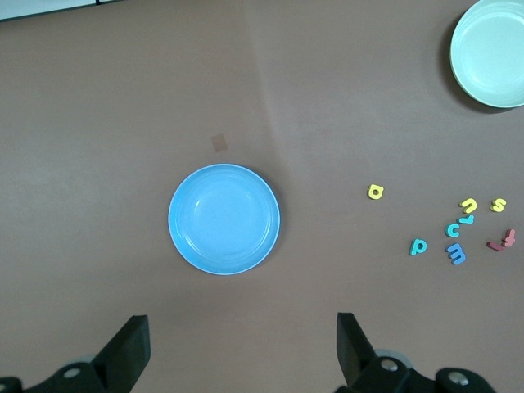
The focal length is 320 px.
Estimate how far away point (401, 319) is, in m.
0.595
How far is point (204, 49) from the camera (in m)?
0.569
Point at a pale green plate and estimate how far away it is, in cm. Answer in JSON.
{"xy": [490, 51], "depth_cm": 56.6}
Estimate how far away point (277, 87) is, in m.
0.573
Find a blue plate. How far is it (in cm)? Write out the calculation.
Location: (223, 219)
Opposite edges: (168, 219), (280, 219)
Size in the image = 280 - 168 = 112 px
True size ~ 19.8 cm
Depth = focal length * true size / size in the image = 320 * 19.8 / 112 = 56.6 cm
